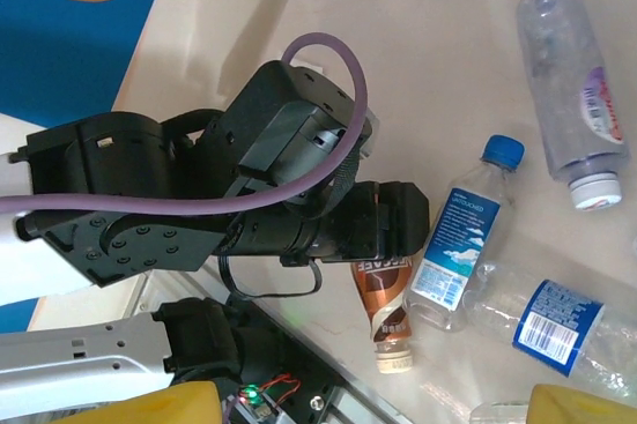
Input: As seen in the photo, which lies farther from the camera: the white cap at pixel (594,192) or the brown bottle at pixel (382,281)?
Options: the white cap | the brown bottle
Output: the brown bottle
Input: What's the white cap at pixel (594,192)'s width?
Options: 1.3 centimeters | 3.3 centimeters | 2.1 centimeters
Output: 3.3 centimeters
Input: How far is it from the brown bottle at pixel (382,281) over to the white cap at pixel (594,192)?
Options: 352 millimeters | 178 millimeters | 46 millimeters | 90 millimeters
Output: 178 millimeters
